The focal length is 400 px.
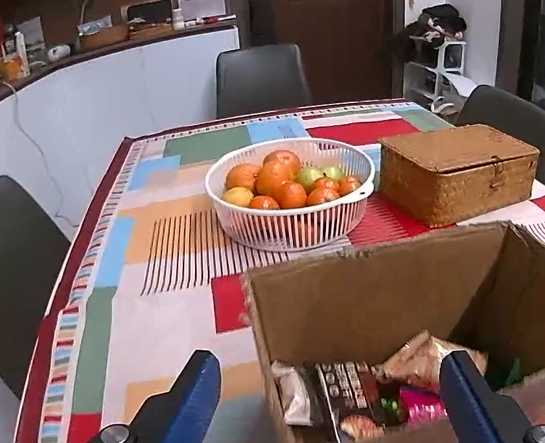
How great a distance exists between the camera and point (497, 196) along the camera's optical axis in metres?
0.571

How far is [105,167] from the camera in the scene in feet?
6.425

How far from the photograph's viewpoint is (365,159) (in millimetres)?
622

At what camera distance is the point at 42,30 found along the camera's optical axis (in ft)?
5.810

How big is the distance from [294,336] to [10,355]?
630 mm

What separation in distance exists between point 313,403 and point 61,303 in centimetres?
40.1

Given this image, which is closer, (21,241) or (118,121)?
(21,241)

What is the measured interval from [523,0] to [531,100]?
0.529 metres

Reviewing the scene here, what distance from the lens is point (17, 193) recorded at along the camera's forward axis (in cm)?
79.5

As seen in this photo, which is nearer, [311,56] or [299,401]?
[299,401]

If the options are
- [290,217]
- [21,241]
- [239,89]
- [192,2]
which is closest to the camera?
[290,217]

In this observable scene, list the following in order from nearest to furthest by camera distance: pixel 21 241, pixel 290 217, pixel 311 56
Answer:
pixel 290 217 < pixel 21 241 < pixel 311 56

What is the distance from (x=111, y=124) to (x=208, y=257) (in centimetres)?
158.2

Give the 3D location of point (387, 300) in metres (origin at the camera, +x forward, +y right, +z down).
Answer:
(0.316, 0.095, 0.065)

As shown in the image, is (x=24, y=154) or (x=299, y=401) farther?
(x=24, y=154)

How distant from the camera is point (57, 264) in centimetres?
83.1

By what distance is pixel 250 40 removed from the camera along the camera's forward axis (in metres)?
2.187

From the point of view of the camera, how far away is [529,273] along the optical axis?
28.3 cm

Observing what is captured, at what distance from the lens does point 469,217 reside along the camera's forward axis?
0.570m

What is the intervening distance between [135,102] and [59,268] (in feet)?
4.025

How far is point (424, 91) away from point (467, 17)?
537 millimetres

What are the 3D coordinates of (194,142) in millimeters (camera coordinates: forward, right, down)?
(1008, -204, -205)

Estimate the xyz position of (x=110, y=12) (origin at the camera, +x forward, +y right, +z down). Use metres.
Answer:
(1.812, -0.903, -1.123)
